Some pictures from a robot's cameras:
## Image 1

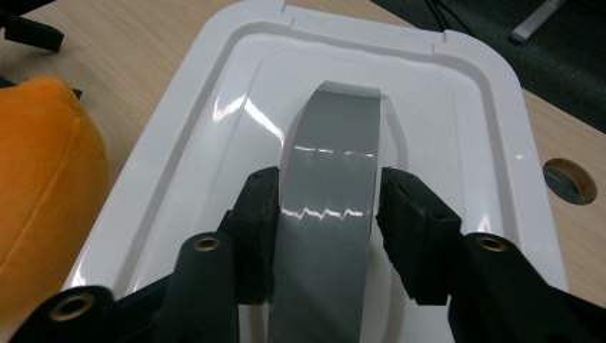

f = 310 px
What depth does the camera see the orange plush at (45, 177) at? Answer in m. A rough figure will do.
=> That's 0.16 m.
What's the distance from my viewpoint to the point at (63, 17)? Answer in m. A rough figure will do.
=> 0.34 m from the camera.
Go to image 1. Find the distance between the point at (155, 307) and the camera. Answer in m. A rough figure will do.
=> It's about 0.06 m away.
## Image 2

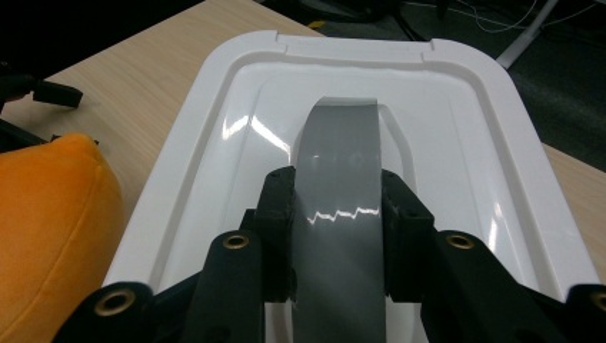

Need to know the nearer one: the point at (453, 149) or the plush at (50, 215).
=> It looks like the point at (453, 149) is nearer.
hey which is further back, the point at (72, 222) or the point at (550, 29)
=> The more distant is the point at (550, 29).
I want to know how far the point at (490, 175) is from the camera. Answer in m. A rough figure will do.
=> Approximately 0.13 m.
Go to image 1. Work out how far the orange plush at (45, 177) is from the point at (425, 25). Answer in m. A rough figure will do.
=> roughly 1.57 m
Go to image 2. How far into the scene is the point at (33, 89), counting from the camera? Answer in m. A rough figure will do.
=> I'd estimate 0.34 m.
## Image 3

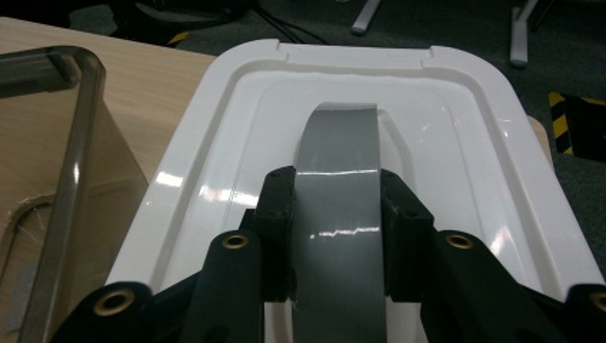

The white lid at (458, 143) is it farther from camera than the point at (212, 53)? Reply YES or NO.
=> NO
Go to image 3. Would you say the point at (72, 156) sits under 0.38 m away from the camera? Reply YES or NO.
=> YES
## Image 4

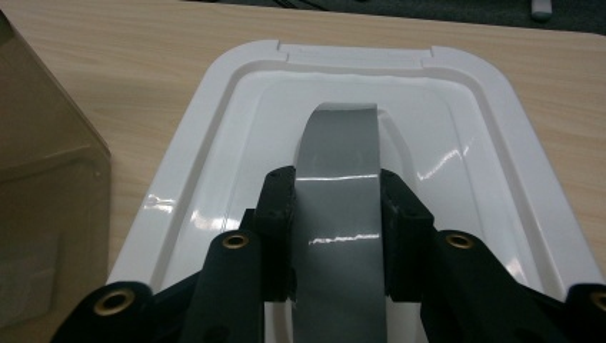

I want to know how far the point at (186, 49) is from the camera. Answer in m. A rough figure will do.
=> 0.30 m from the camera.
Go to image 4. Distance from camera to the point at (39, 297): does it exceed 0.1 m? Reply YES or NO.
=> YES
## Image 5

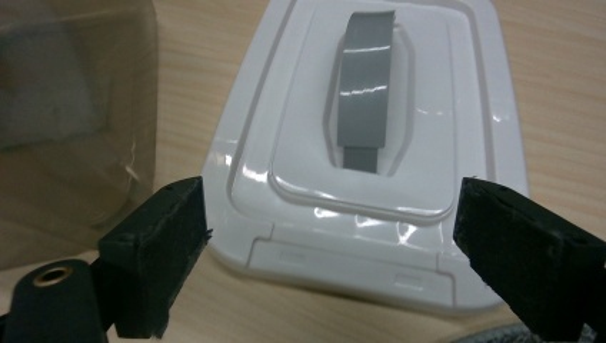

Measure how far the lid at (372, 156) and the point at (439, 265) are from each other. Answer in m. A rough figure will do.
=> Best guess: 0.06 m.
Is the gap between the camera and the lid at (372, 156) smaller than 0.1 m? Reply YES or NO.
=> NO
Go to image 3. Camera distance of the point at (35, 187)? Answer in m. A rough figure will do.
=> I'd say 0.28 m.
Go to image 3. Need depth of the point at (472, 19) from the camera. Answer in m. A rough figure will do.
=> Around 1.68 m.
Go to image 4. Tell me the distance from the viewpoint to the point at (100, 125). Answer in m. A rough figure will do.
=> About 0.25 m.
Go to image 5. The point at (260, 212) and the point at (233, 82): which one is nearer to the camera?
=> The point at (260, 212) sits closer.
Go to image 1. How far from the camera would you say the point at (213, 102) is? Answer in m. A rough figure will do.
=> 0.15 m from the camera.
